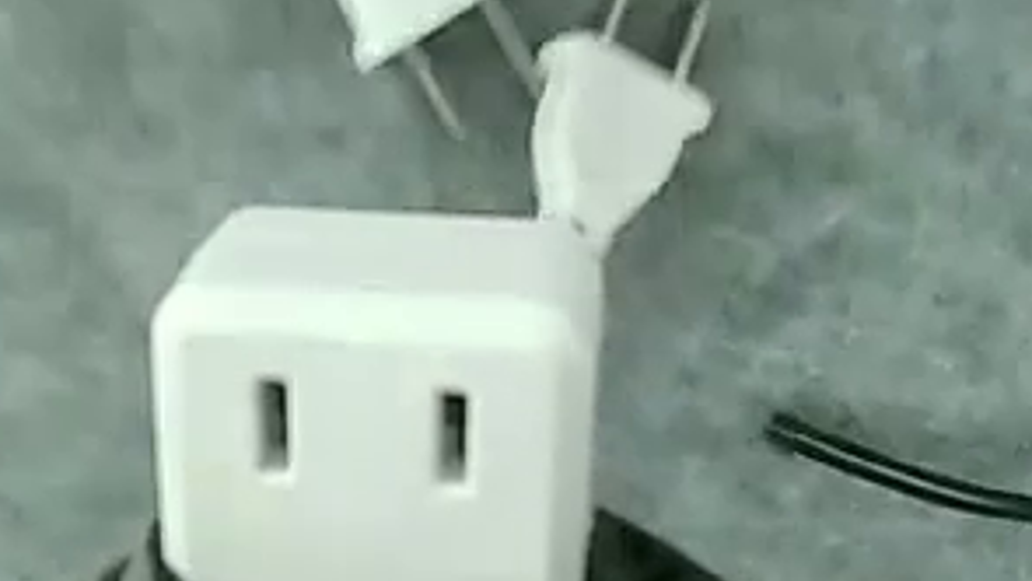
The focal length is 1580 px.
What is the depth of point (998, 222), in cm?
23.3
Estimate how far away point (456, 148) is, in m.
0.226
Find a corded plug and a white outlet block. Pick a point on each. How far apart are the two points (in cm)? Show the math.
Corded plug: at (624, 110), depth ≈ 21.3 cm
White outlet block: at (376, 379), depth ≈ 10.5 cm
Offset across the image ≈ 4.4 cm
Depth offset = 21.3 - 10.5 = 10.8 cm
Straight-line distance = √(offset across the image² + depth offset²) = √(4.4² + 10.8²) = 11.7 cm
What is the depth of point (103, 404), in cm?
22.7
